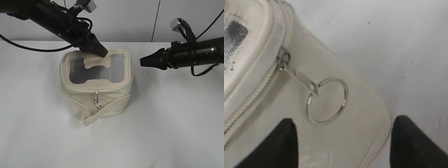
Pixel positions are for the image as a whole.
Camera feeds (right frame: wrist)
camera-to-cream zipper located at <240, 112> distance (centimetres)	13.2
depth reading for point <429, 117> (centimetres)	24.9
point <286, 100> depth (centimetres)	15.8
